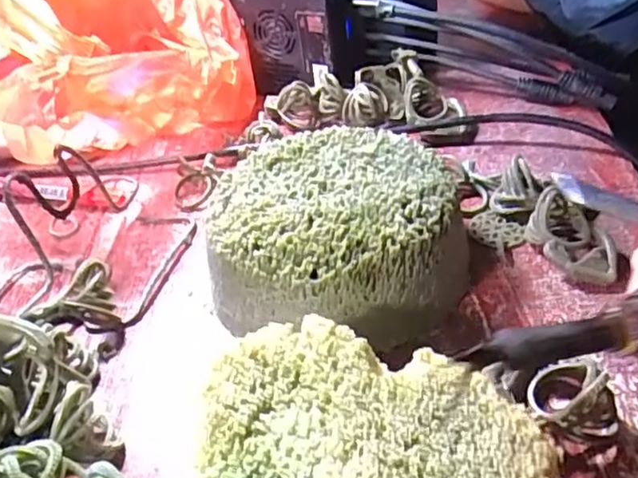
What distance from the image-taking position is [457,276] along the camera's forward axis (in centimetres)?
25.8

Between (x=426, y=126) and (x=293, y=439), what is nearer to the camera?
(x=293, y=439)

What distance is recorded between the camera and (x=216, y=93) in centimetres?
37.9

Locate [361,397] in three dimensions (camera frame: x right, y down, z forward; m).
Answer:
(0.012, 0.044, 0.173)

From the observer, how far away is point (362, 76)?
1.204 feet

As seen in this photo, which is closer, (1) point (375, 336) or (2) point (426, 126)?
(1) point (375, 336)

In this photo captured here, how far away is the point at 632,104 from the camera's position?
0.543 m

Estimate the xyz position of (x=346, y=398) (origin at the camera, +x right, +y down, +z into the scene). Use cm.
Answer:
(0.8, 4.5, 17.4)

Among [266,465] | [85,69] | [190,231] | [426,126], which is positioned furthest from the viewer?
[426,126]

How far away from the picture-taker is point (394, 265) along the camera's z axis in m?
0.223

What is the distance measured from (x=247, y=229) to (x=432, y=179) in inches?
2.99

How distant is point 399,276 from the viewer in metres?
0.226

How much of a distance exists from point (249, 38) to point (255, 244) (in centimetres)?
21.0

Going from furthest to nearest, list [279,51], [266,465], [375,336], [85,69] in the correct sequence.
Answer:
[279,51] > [85,69] > [375,336] > [266,465]

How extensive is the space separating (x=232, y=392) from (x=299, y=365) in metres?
0.021

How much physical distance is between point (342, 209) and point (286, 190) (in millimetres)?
30

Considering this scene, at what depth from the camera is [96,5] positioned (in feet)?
1.349

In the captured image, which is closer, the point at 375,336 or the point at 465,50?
the point at 375,336

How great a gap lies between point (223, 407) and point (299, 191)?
0.103 meters

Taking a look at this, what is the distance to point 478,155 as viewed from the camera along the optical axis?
1.118ft

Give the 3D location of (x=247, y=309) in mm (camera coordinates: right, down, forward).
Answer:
(-28, 27, 241)

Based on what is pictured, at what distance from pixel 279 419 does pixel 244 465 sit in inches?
0.70

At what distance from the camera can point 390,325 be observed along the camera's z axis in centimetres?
23.4
